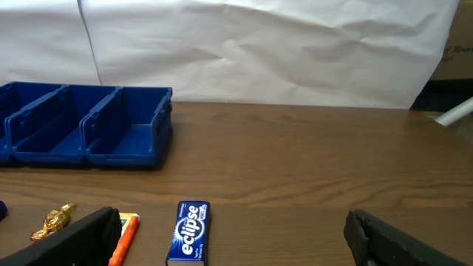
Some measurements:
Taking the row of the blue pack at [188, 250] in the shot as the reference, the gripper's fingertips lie above it.
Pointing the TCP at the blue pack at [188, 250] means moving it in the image down.
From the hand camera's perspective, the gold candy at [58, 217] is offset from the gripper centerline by 0.140 m down.
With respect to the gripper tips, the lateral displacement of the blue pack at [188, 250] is 0.048 m left.
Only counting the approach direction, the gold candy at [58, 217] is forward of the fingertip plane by 0.121 m.
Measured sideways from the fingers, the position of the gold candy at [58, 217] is 0.206 m left.
